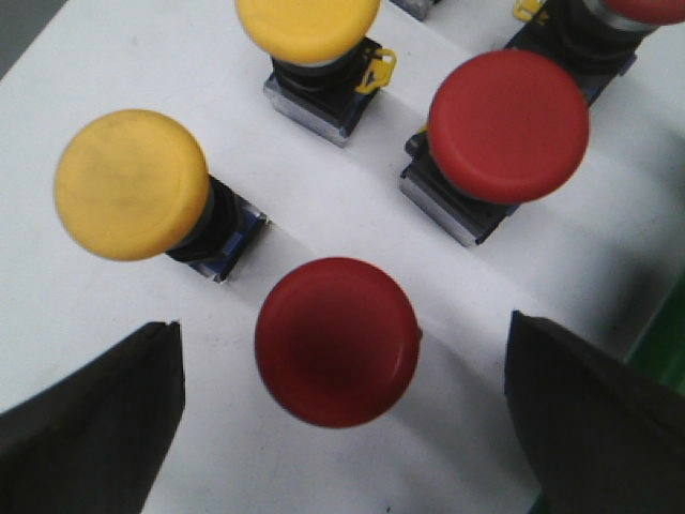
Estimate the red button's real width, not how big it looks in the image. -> My estimate is 1.5 inches.
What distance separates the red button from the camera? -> It's 4.7 inches away.
